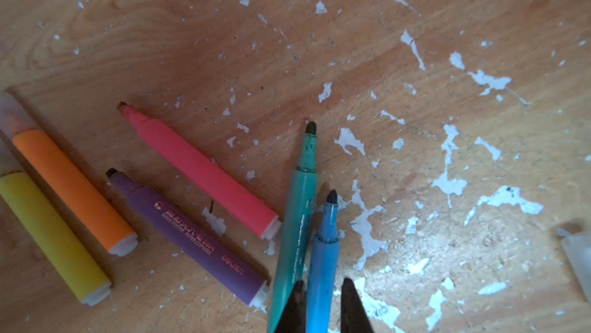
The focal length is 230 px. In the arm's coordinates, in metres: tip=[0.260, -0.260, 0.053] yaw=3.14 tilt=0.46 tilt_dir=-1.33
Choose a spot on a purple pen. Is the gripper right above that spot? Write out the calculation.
Purple pen: at (203, 248)
Spot straight below the gripper: (322, 261)
Gap right in the image ≈ -0.070 m
Gap up in the image ≈ 0.004 m
Image right, in the arm's axes = (cos(yaw), sin(yaw)) = (cos(3.14), sin(3.14)) = (-1.000, 0.002)
Image up, in the arm's axes = (-sin(yaw), cos(yaw)) = (-0.002, -1.000)
Move = gap right · image right + gap up · image up = -0.070 · (-1.000, 0.002) + 0.004 · (-0.002, -1.000) = (0.070, -0.004) m
Target = tip + move = (0.260, -0.260) + (0.070, -0.004) = (0.330, -0.264) m
Distance to move = √(0.070² + (-0.004)²) = 0.070 m
Lined up (within 0.02 m)? 0.070 ≥ 0.02, so no
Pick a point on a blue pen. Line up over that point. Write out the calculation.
Blue pen: at (325, 253)
Spot straight below the gripper: (322, 261)
Gap right in the image ≈ 0.001 m
Gap up in the image ≈ 0.005 m
Image right, in the arm's axes = (cos(yaw), sin(yaw)) = (cos(3.14), sin(3.14)) = (-1.000, 0.002)
Image up, in the arm's axes = (-sin(yaw), cos(yaw)) = (-0.002, -1.000)
Move = gap right · image right + gap up · image up = 0.001 · (-1.000, 0.002) + 0.005 · (-0.002, -1.000) = (-0.001, -0.005) m
Target = tip + move = (0.260, -0.260) + (-0.001, -0.005) = (0.259, -0.265) m
Distance to move = √((-0.001)² + (-0.005)²) = 0.005 m
Already lined up (within 0.02 m)? 0.005 < 0.02, so yes
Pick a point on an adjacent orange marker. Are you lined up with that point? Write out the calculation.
Adjacent orange marker: at (49, 161)
Spot straight below the gripper: (322, 261)
Gap right in the image ≈ -0.176 m
Gap up in the image ≈ 0.052 m
Image right, in the arm's axes = (cos(yaw), sin(yaw)) = (cos(3.14), sin(3.14)) = (-1.000, 0.002)
Image up, in the arm's axes = (-sin(yaw), cos(yaw)) = (-0.002, -1.000)
Move = gap right · image right + gap up · image up = -0.176 · (-1.000, 0.002) + 0.052 · (-0.002, -1.000) = (0.176, -0.052) m
Target = tip + move = (0.260, -0.260) + (0.176, -0.052) = (0.436, -0.312) m
Distance to move = √(0.176² + (-0.052)²) = 0.184 m
Lined up (within 0.02 m)? 0.184 ≥ 0.02, so no
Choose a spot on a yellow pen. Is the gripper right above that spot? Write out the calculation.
Yellow pen: at (79, 270)
Spot straight below the gripper: (322, 261)
Gap right in the image ≈ -0.160 m
Gap up in the image ≈ -0.014 m
Image right, in the arm's axes = (cos(yaw), sin(yaw)) = (cos(3.14), sin(3.14)) = (-1.000, 0.002)
Image up, in the arm's axes = (-sin(yaw), cos(yaw)) = (-0.002, -1.000)
Move = gap right · image right + gap up · image up = -0.160 · (-1.000, 0.002) + (-0.014) · (-0.002, -1.000) = (0.160, 0.014) m
Target = tip + move = (0.260, -0.260) + (0.160, 0.014) = (0.420, -0.246) m
Distance to move = √(0.160² + 0.014²) = 0.161 m
Lined up (within 0.02 m)? 0.161 ≥ 0.02, so no
